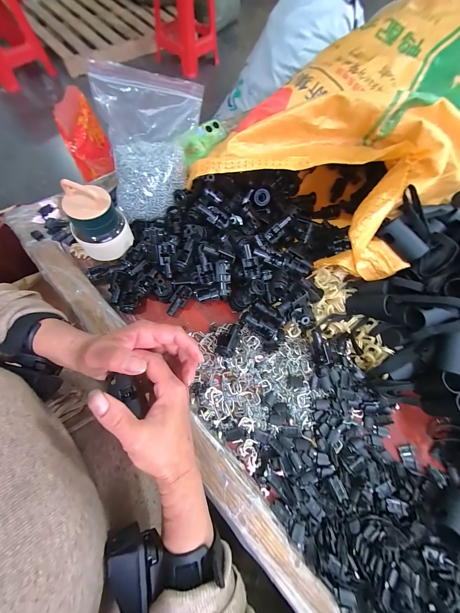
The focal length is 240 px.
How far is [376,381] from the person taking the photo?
34.7 centimetres

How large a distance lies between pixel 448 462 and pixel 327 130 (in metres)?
0.50

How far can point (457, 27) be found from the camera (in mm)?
421

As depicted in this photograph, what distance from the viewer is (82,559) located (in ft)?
0.54

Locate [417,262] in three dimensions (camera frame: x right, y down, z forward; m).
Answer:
(0.272, -0.063, 0.342)

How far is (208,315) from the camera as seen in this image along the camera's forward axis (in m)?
0.39

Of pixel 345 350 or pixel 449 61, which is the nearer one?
pixel 345 350

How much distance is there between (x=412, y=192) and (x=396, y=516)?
0.41 meters

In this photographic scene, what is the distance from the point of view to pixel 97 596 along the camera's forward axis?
17.5cm

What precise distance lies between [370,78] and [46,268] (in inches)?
26.42

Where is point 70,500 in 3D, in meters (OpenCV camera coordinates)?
(-0.119, 0.145, 0.176)

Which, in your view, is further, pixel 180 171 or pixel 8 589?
pixel 180 171

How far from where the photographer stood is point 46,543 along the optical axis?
0.15 meters

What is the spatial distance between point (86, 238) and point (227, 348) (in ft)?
0.84

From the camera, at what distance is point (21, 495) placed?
0.16 metres

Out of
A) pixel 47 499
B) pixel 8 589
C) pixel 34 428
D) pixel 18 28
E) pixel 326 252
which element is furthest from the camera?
pixel 18 28

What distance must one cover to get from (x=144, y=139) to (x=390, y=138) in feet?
1.21

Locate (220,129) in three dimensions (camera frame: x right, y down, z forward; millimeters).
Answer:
(-19, -371, 494)

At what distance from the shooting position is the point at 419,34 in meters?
0.43

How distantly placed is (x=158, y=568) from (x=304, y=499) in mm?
179

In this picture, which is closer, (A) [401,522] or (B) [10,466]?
(B) [10,466]

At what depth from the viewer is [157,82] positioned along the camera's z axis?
0.35 m

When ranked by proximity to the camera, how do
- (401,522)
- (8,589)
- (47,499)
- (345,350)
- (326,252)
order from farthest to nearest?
1. (326,252)
2. (345,350)
3. (401,522)
4. (47,499)
5. (8,589)
